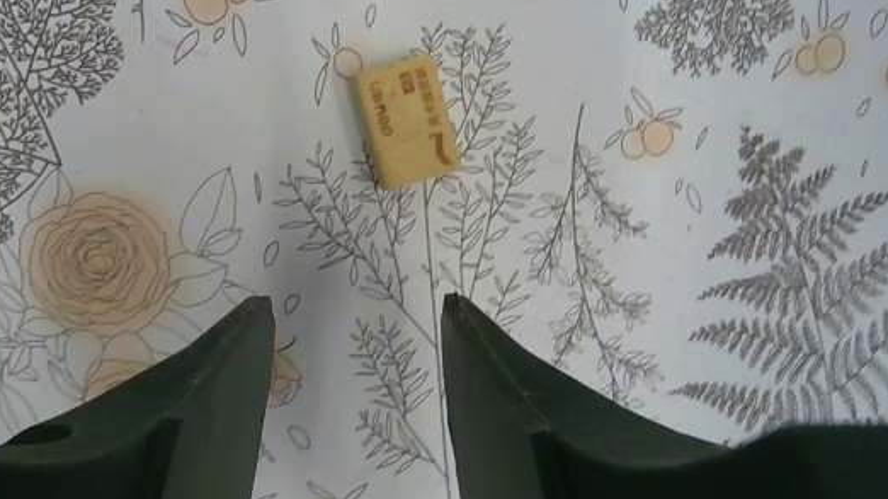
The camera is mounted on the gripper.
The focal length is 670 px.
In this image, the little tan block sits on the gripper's right.
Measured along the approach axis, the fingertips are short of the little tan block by 5.2 centimeters.
